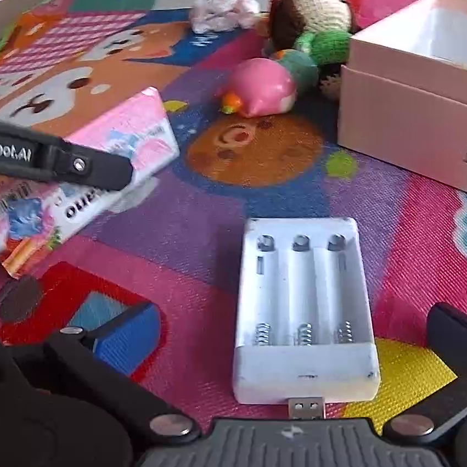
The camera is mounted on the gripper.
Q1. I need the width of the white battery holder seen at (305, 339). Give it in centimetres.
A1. 4.4

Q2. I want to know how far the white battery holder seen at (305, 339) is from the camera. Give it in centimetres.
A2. 12.6

